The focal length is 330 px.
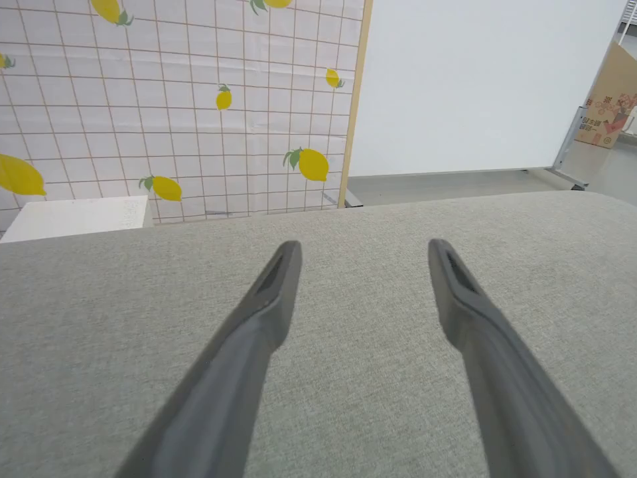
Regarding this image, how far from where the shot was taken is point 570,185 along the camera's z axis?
132.8 cm

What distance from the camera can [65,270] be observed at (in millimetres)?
222

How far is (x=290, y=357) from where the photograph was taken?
175 millimetres

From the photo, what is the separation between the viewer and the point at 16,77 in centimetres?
52.5

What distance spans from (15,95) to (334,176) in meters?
0.59

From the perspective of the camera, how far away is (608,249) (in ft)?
1.03

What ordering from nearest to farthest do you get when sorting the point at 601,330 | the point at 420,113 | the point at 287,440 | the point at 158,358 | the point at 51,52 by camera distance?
the point at 287,440 → the point at 158,358 → the point at 601,330 → the point at 51,52 → the point at 420,113

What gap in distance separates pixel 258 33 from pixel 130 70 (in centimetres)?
22.6

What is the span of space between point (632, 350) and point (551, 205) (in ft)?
0.78

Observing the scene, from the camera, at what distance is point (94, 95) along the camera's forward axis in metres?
0.57

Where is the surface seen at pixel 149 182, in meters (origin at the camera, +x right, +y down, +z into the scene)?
(-0.337, -0.113, 0.684)

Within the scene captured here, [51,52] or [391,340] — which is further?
[51,52]

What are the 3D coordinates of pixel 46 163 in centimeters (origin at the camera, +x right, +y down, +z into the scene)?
(-48.3, -13.4, 60.9)

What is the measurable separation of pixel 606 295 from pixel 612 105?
225.1 centimetres

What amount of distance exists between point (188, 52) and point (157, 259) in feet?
1.61

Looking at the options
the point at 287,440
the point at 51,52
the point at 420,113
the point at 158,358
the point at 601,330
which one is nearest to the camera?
the point at 287,440

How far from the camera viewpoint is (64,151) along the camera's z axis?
23.93 inches

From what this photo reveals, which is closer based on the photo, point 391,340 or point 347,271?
point 391,340

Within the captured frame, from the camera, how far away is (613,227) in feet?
1.18

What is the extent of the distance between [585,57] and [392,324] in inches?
56.43

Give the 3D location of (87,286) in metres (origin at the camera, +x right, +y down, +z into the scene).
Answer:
(-0.140, 0.029, 0.211)

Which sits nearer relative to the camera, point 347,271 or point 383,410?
point 383,410

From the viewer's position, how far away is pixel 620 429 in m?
0.16
